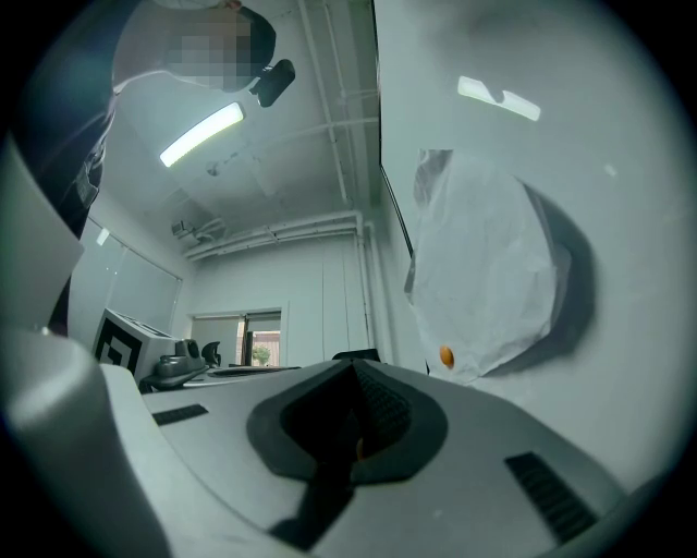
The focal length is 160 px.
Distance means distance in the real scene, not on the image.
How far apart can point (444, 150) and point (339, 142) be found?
8.078 ft

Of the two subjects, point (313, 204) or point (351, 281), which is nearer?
point (351, 281)

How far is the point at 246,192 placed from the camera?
238.7 cm

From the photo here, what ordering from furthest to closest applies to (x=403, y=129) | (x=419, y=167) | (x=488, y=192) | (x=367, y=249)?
1. (x=367, y=249)
2. (x=403, y=129)
3. (x=419, y=167)
4. (x=488, y=192)

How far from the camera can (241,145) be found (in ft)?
5.49

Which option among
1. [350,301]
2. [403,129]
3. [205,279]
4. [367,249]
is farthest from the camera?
[205,279]

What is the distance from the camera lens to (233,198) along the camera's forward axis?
2434 millimetres

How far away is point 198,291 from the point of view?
8.714 ft

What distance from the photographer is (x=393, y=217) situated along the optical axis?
198.6cm

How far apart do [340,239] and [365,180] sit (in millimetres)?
980

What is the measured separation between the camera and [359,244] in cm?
240.4

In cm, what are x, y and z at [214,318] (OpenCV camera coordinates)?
(-253.4, 75.0, 247.7)

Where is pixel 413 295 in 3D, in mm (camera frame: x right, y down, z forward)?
(128, 36, 325)

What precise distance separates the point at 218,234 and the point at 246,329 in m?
1.91

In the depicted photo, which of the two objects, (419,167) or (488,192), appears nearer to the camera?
(488,192)

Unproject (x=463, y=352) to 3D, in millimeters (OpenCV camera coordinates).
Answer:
(133, 88, 164)

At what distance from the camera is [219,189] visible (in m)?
2.20

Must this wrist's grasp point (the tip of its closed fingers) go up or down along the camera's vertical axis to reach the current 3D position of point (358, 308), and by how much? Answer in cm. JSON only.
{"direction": "down", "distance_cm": 33.8}

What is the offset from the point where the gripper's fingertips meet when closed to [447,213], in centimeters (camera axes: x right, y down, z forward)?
(10.8, -12.1, 4.6)

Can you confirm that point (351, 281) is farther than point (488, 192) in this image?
Yes

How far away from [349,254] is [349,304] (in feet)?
2.51

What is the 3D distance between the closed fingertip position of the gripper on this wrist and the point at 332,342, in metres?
1.97

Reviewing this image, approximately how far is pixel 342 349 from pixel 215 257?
323.5 centimetres

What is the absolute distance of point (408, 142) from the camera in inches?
9.01

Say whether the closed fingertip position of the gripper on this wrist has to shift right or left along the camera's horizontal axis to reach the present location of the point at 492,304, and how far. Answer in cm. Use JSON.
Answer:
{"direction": "right", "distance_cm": 11.9}

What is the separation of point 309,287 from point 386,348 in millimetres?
1293

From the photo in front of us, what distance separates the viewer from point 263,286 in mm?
2411
